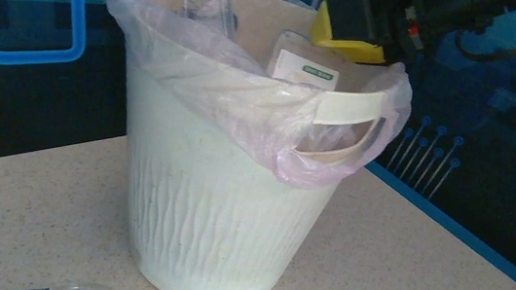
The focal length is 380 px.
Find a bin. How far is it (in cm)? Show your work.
Pixel: (215, 218)
Edges: (127, 141), (409, 113)
Size in pixels = √((409 - 127)² + (141 - 113)²) = 283 px
Real size ≈ 25.7 cm
Distance from the camera = focal length × real size / size in pixels = 380 × 25.7 / 283 = 34.5 cm
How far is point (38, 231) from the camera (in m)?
0.480
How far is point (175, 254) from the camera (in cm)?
39.5
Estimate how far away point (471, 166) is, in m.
0.703
